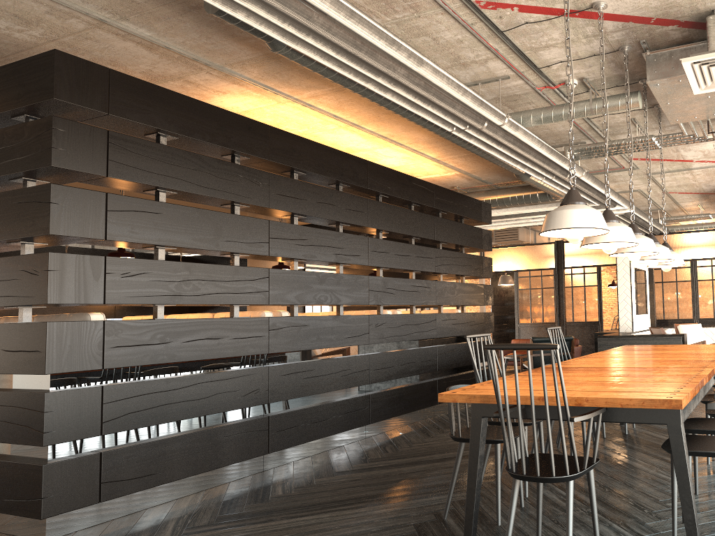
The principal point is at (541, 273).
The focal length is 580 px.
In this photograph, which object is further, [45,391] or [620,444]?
[620,444]

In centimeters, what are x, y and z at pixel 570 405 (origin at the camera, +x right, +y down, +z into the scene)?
(13, 57, 253)

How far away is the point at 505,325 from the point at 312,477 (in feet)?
50.0

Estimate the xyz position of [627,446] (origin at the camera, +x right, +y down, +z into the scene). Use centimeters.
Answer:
(74, 147, 496)

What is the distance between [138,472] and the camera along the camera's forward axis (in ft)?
11.8

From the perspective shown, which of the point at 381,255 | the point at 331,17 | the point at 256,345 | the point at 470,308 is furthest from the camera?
the point at 470,308

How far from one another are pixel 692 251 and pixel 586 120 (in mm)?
6480

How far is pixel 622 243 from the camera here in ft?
12.2

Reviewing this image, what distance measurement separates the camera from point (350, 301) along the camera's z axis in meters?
5.48

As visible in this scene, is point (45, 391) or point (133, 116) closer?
point (45, 391)

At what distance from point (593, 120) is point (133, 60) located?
3.88m

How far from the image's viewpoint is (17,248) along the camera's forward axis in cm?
374

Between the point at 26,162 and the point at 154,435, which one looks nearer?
the point at 26,162

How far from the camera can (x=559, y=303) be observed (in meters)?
12.7

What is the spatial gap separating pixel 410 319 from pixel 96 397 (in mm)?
3191

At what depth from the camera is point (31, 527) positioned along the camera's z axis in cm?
323

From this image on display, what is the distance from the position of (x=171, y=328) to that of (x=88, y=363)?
20.8 inches

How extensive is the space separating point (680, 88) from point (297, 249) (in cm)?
339

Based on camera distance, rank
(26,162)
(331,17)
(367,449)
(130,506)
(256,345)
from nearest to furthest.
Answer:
1. (331,17)
2. (26,162)
3. (130,506)
4. (256,345)
5. (367,449)

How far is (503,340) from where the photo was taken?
63.5 feet

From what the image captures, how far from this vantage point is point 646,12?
150 inches

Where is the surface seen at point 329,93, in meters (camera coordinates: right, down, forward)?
(-1.83, -1.55, 4.99)

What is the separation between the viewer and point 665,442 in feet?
10.0
